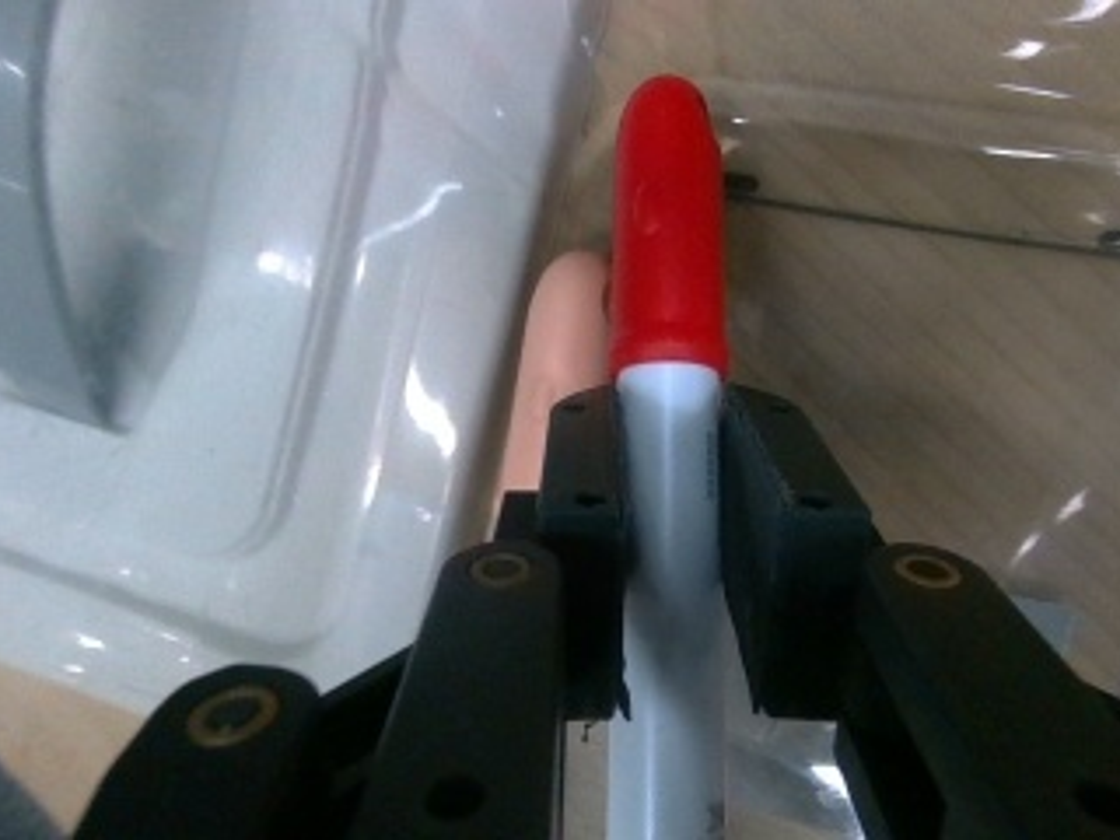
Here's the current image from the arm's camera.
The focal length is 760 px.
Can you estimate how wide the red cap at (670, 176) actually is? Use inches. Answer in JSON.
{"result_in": 0.6}
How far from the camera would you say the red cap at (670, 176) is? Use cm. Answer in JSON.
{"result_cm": 10.2}
